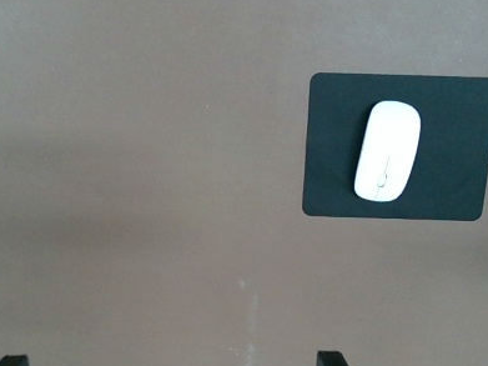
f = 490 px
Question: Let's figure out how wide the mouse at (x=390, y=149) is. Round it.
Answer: around 6 cm

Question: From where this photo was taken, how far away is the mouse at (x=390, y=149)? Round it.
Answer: around 53 cm

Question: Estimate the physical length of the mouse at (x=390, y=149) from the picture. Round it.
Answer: around 11 cm

